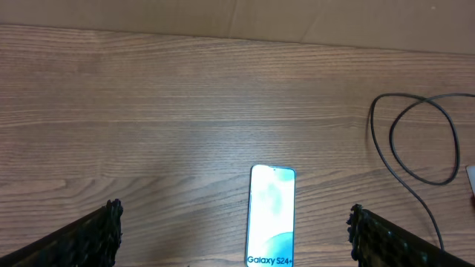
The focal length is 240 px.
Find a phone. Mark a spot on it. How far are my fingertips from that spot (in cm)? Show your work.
Where the fingertips would meet: at (235, 219), depth ~ 9.5 cm
Phone: at (269, 248), depth ~ 37.5 cm
Forward = object depth - fingertip depth = 37.5 - 9.5 = 28.0 cm
Right of the fingertips ~ 5.0 cm
Down from the fingertips ~ 14.5 cm
Distance = sqrt(forward**2 + right**2 + down**2) = sqrt(28.0**2 + 5.0**2 + 14.5**2) = 31.9 cm
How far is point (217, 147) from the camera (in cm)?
40.6
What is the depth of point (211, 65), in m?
0.44
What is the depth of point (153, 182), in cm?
37.5
